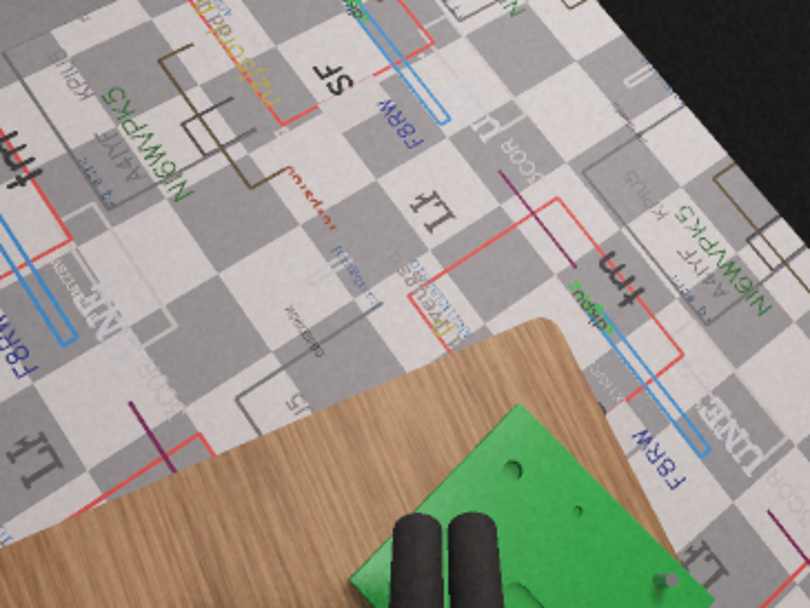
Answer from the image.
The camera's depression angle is 71 deg.
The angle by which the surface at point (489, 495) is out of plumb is 90 deg.
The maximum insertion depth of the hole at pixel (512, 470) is 0.6 centimeters.
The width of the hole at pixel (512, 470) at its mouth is 0.9 centimeters.
